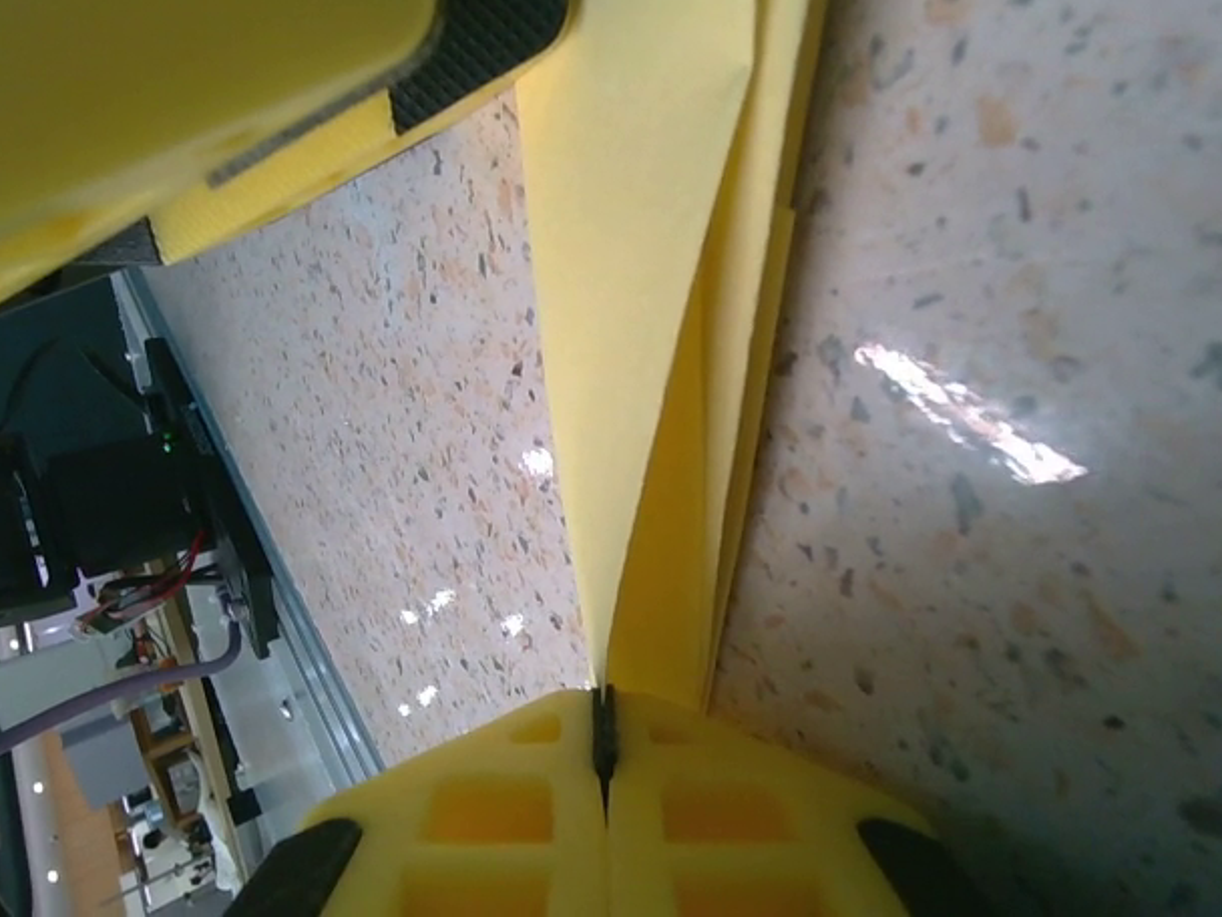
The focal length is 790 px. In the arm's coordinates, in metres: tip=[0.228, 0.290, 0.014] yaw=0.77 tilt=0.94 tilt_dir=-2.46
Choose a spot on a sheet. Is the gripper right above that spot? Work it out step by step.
Sheet: at (634, 254)
Going straight down, the gripper lands at: (665, 704)
Offset right in the picture ≈ 0.001 m
Offset up in the picture ≈ 0.057 m
Picture right, in the arm's axes = (cos(yaw), sin(yaw)) = (cos(0.77), sin(0.77)) = (0.718, 0.696)
Picture up, in the arm's axes = (-sin(yaw), cos(yaw)) = (-0.696, 0.718)
Move = offset right · picture right + offset up · picture up = 0.001 · (0.718, 0.696) + 0.057 · (-0.696, 0.718) = (-0.039, 0.042) m
New position = tip + move = (0.228, 0.290) + (-0.039, 0.042) = (0.189, 0.332) m
Distance to move = √((-0.039)² + 0.042²) = 0.057 m
Lined up (within 0.02 m)? 0.057 ≥ 0.02, so no
